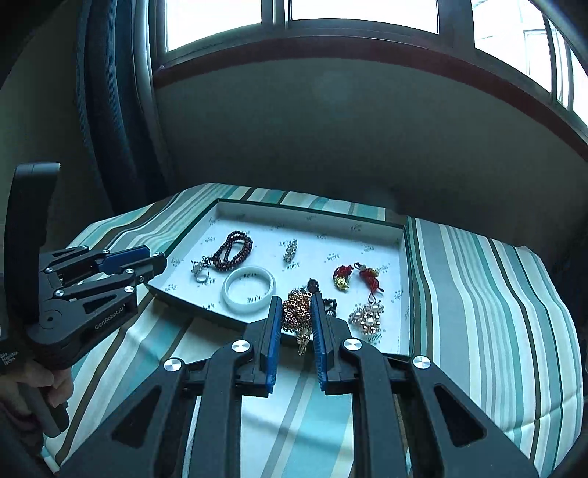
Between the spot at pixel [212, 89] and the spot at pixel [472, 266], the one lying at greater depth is the spot at pixel [212, 89].
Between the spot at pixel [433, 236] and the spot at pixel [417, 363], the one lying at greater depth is the spot at pixel [433, 236].
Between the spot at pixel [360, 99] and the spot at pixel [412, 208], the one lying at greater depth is the spot at pixel [412, 208].
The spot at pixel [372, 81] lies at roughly 17 inches from the camera.
